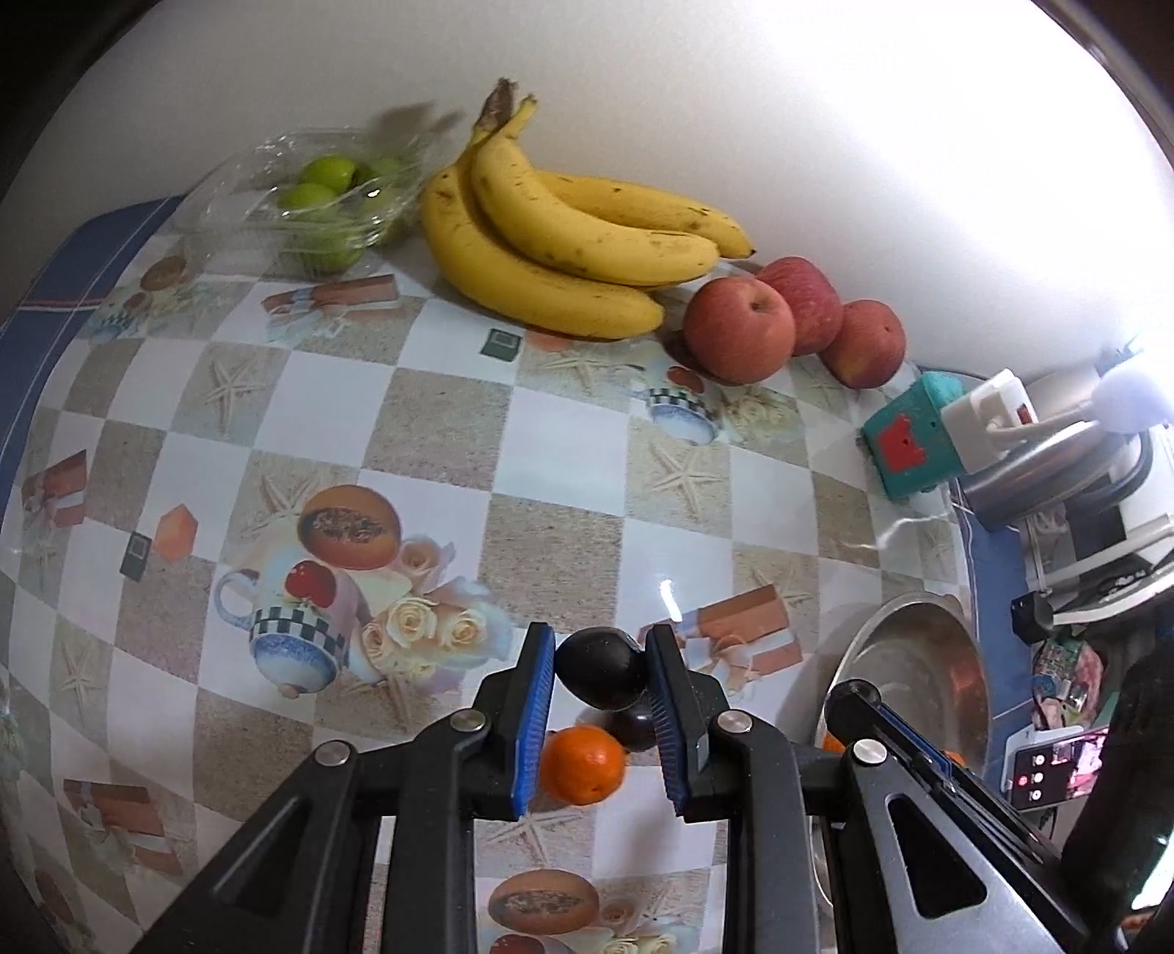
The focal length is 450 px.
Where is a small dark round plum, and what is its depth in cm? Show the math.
Pixel: (596, 660)
Opposite edges: (575, 695), (631, 639)
Size in pixels = √((631 - 575)² + (695 - 639)²) = 79 px
Real size ≈ 2.1 cm
Depth = focal length × real size / size in pixels = 450 × 2.1 / 79 = 12.0 cm
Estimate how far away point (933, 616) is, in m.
0.246
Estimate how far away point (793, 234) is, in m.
0.292
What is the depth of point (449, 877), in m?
0.042
